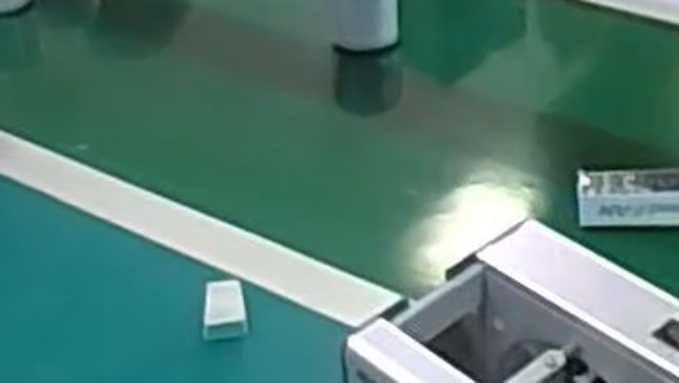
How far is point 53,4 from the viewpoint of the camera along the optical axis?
1.23 metres

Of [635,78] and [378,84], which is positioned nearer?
[378,84]

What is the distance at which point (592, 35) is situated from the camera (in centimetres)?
137.7

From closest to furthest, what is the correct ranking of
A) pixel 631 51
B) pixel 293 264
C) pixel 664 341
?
pixel 664 341 < pixel 293 264 < pixel 631 51

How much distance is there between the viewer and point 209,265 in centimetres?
82.8

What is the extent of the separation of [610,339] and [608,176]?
308mm

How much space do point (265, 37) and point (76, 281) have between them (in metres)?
0.42

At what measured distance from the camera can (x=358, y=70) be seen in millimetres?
1057

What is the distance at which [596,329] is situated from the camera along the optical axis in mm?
552

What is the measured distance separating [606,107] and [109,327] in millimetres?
769

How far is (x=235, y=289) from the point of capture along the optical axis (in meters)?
0.79

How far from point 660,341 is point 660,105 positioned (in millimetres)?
882

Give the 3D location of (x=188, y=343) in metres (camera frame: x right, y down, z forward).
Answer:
(-0.093, 0.094, 0.774)

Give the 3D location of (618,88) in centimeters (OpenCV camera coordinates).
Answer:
(30.3, -11.2, 138.9)

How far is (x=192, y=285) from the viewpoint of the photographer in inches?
31.88

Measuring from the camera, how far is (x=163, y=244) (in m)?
0.86

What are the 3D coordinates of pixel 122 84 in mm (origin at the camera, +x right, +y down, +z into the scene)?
(-203, -100, 1180)

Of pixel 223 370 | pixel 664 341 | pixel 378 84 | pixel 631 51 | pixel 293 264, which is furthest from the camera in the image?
pixel 631 51

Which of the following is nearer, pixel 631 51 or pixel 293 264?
pixel 293 264

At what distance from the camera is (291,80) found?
3.766ft

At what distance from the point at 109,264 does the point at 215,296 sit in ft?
0.31

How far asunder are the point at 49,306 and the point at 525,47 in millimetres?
753

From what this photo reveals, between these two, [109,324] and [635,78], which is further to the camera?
[635,78]
